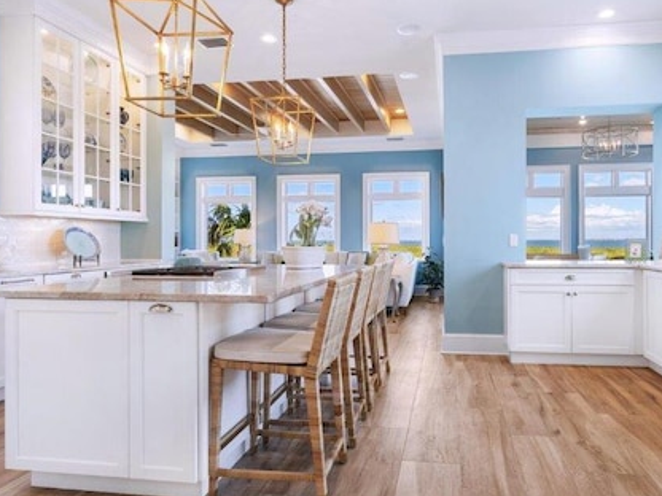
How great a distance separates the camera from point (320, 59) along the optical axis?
5.27m

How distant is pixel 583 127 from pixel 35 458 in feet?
26.9

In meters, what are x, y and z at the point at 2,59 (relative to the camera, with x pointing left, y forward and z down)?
(2.48, 4.21, -1.44)

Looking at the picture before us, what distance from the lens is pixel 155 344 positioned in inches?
81.4

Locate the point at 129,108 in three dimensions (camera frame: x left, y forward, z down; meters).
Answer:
(1.98, 5.36, -1.39)

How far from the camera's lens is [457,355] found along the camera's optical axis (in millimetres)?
4454

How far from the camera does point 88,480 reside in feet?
7.23

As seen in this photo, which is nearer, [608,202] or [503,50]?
[503,50]

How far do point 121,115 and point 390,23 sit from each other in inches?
108

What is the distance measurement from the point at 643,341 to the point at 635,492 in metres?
2.25

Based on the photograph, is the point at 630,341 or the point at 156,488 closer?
the point at 156,488

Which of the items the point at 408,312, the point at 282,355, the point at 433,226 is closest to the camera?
the point at 282,355

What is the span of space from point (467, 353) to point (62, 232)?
3779 mm

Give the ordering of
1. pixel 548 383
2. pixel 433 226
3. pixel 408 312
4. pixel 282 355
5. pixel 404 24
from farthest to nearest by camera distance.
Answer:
pixel 433 226
pixel 408 312
pixel 404 24
pixel 548 383
pixel 282 355

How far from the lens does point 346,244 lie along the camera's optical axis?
9.68 m

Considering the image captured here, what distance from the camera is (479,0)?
388 centimetres

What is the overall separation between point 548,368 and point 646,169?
5.63m

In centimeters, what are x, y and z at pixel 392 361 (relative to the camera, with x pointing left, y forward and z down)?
(-55, 438, 99)

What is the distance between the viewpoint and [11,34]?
420cm

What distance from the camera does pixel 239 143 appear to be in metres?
9.72

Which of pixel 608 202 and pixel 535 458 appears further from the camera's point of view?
pixel 608 202

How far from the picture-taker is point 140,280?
8.61 feet

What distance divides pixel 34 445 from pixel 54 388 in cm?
26
